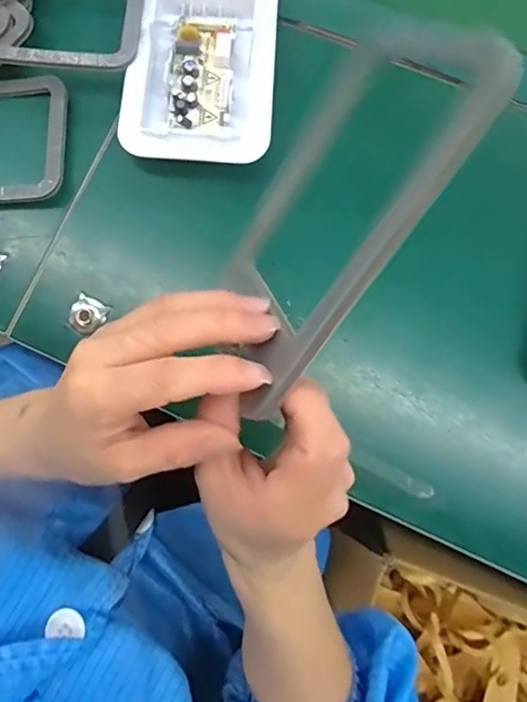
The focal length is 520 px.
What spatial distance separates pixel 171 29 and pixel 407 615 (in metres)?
0.760

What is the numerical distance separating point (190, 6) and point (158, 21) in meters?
0.026

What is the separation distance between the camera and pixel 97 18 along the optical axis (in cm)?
35.4

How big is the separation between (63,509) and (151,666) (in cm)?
16.3

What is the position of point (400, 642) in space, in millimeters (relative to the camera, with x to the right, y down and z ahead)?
(73, 158, 352)

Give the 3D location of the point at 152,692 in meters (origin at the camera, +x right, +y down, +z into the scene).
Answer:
(-0.059, 0.164, 0.296)

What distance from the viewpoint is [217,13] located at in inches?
13.83

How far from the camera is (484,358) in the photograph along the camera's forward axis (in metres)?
0.395

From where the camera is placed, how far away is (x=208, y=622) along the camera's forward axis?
1.396 feet

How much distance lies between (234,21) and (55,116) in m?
0.152

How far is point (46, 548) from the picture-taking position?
30.4 cm

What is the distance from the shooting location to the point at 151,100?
35.7cm

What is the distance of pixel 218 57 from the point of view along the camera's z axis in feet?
1.106

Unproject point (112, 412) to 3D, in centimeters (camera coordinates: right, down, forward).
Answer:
(-6.3, 2.2, 21.4)

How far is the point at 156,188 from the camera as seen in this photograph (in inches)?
13.84

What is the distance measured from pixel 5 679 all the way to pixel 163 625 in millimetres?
201

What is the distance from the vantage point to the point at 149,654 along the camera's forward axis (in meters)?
0.306

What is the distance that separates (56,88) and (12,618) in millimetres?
321
